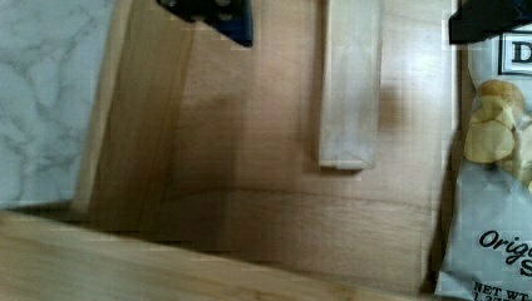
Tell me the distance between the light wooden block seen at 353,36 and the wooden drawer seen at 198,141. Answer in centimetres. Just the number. 12
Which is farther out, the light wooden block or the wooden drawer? wooden drawer
